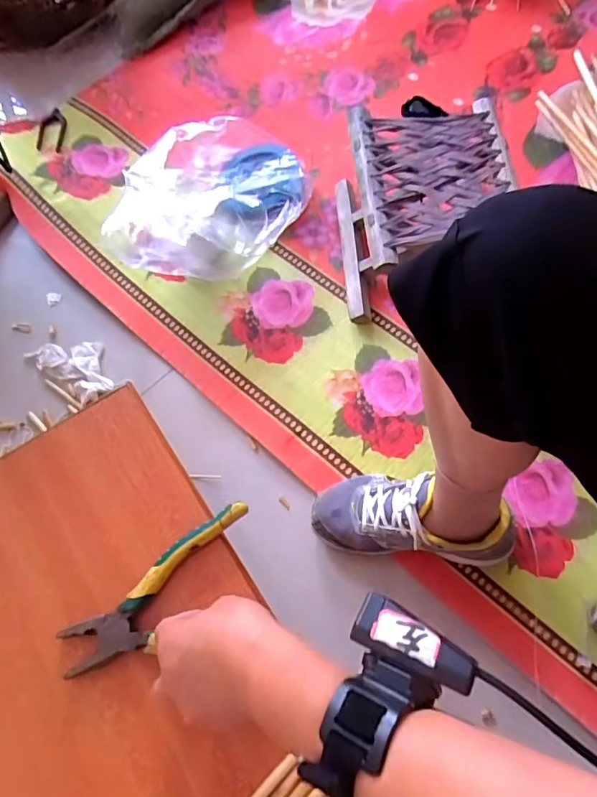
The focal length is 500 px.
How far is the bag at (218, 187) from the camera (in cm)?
79.0
